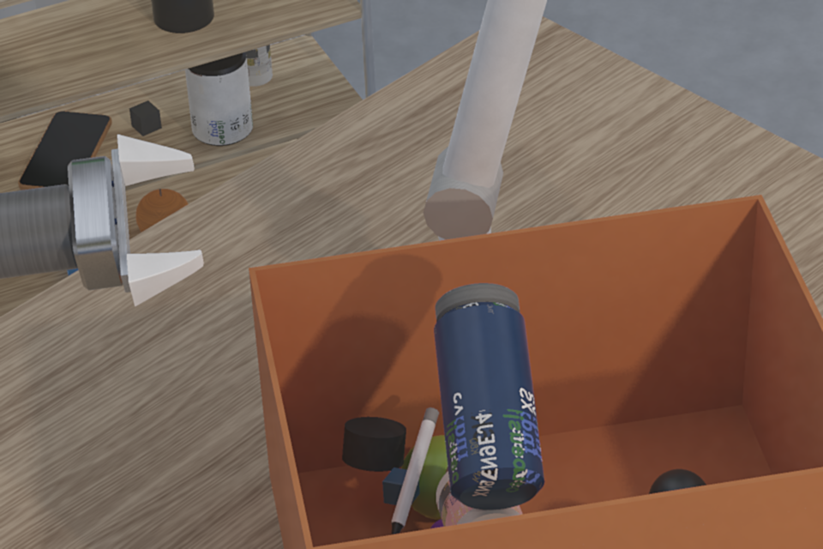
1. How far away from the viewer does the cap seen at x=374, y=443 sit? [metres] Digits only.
1.81
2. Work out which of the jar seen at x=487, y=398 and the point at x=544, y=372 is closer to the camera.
jar seen at x=487, y=398
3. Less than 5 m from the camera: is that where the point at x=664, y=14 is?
Yes.
